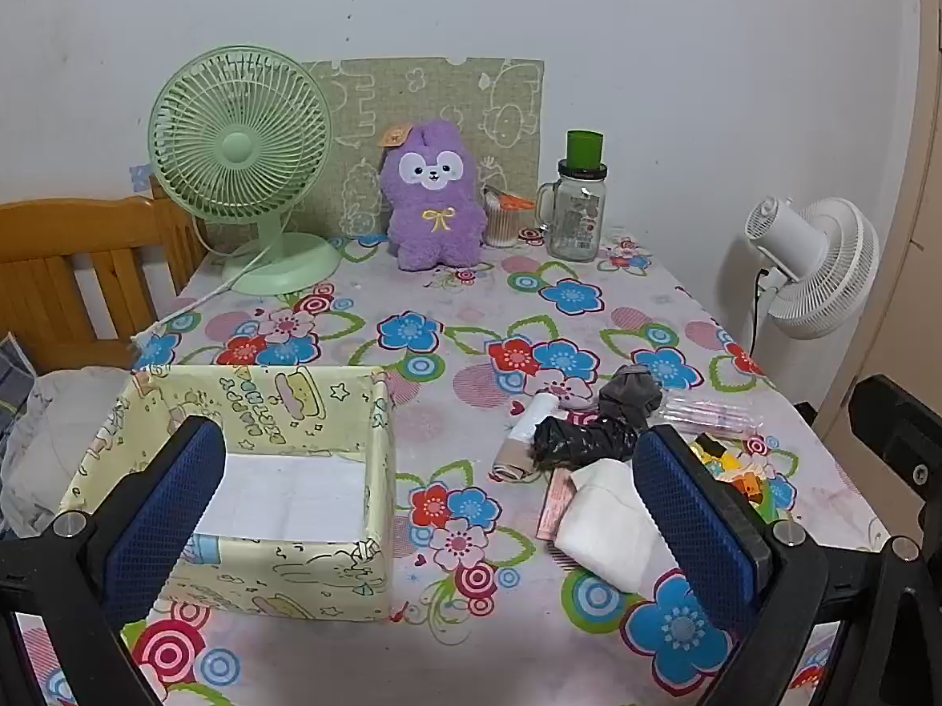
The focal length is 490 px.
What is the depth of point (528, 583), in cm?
28.5
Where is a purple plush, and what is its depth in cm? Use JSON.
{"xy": [431, 198], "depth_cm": 67.9}
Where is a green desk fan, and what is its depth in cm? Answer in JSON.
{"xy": [245, 162], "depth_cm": 51.5}
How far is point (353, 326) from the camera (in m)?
0.574
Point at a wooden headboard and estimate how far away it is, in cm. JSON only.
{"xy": [21, 266], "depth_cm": 72.9}
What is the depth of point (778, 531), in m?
0.061
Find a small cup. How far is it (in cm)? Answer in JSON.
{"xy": [501, 222], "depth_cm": 74.5}
